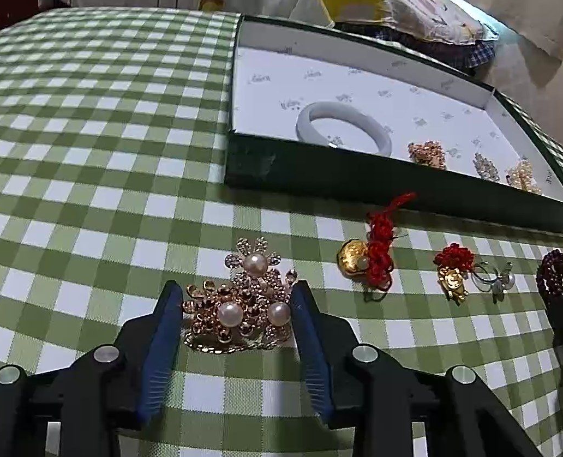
Input: Please report the distance between the lens and the pearl brooch near (x=243, y=310). (Unit: inches) Round it.
Output: It's roughly 5 inches from the lens.
Input: Okay, the spot at pixel (x=395, y=282) versus the spot at pixel (x=474, y=75): which one's closer to the camera?
Output: It looks like the spot at pixel (x=395, y=282) is nearer.
Input: Depth ordering question: the spot at pixel (x=258, y=82) in front of the spot at pixel (x=161, y=319) relative to the camera?
Output: no
Input: Ranking the spot at pixel (x=309, y=175) and the spot at pixel (x=315, y=294) by distance from the camera, which comes out farther?
Output: I think the spot at pixel (x=309, y=175).
Input: Now find how far the pearl brooch near (x=243, y=310) is from the spot at pixel (x=395, y=282). (Unit: inches) Round it.
Output: About 3 inches, straight-line.
Input: For this image, determine the depth of the spot at pixel (x=217, y=18). (Unit: inches) Round it.
Output: About 14 inches from the camera.
Input: Taking depth into account, what's the distance between the spot at pixel (x=258, y=82) and the spot at pixel (x=217, y=18)? (Unit: inches) Round it.
Output: Just about 7 inches.
